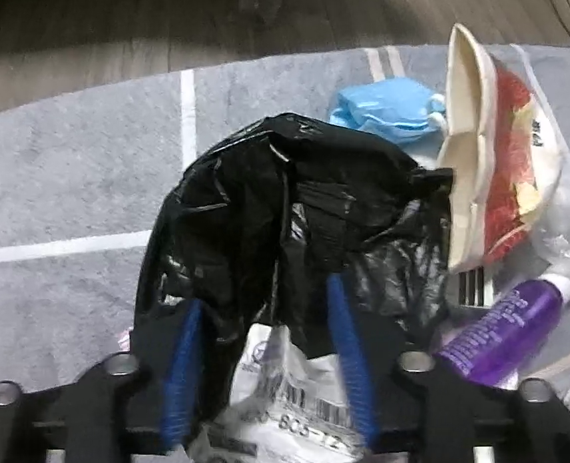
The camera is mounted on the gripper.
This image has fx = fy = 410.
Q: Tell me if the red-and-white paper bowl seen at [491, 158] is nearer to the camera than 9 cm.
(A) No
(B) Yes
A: (A) No
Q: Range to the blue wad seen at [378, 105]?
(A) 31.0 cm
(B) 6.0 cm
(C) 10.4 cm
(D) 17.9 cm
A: (D) 17.9 cm
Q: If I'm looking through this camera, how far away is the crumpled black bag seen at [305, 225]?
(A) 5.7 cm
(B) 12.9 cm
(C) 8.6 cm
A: (B) 12.9 cm
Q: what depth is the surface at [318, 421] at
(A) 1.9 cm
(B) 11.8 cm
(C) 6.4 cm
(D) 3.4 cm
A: (B) 11.8 cm
